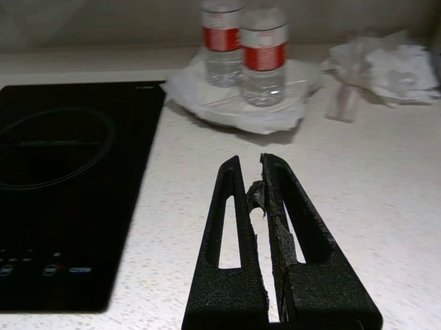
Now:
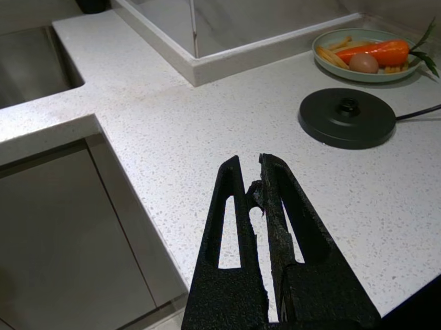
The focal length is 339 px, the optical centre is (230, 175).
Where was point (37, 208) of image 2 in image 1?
out of view
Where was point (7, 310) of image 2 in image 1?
out of view
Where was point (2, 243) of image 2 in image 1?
out of view
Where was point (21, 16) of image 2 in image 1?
out of view
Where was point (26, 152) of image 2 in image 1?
out of view
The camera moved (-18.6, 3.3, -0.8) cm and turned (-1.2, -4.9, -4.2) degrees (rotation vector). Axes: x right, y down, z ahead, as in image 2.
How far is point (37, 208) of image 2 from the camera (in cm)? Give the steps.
In image 1: out of view, so can't triangulate
Depth ~ 63.6 cm
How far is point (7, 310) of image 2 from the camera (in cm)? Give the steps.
In image 1: out of view, so can't triangulate
Depth ~ 75.5 cm
